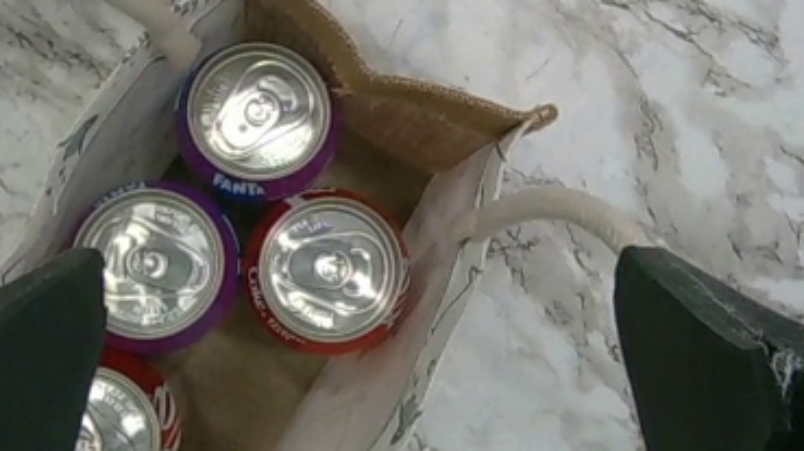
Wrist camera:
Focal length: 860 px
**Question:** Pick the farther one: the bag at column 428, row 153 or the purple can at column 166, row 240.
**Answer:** the bag

